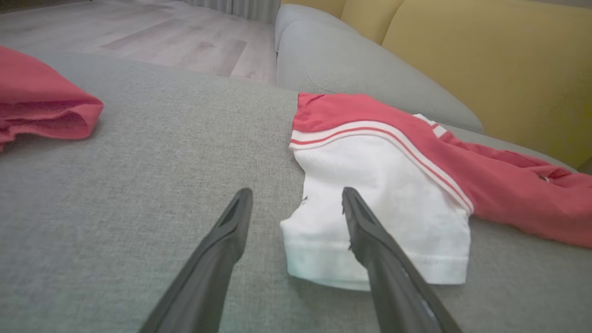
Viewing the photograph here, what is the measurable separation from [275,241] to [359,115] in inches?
4.59

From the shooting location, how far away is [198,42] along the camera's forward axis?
5.382 feet

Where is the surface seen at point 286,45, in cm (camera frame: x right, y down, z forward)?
(-4.9, -60.1, 102.3)

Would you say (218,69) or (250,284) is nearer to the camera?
(250,284)

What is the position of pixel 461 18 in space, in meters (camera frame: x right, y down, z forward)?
(0.625, -0.601, 0.821)

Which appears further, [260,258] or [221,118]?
[221,118]

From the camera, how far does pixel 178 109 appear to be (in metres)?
0.212

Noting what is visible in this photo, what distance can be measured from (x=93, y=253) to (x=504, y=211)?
0.268m

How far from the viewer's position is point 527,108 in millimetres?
568

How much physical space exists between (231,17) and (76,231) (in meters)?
3.320

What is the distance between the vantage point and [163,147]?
0.166m

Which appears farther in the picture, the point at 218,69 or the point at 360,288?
the point at 218,69

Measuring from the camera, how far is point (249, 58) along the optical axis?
1.637 metres

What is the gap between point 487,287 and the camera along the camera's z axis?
0.143 metres

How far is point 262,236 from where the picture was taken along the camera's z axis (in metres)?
0.132

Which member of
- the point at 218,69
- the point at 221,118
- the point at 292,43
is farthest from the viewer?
the point at 218,69

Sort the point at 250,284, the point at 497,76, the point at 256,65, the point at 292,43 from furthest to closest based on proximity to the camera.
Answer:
the point at 256,65
the point at 292,43
the point at 497,76
the point at 250,284

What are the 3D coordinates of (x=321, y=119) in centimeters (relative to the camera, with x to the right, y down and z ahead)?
(2.1, -4.9, 19.1)

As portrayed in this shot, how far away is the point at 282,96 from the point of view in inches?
11.79

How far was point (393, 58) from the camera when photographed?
0.908 metres

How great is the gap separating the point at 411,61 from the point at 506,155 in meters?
1.039

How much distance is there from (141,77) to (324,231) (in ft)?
0.913

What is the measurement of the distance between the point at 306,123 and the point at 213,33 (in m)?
2.260
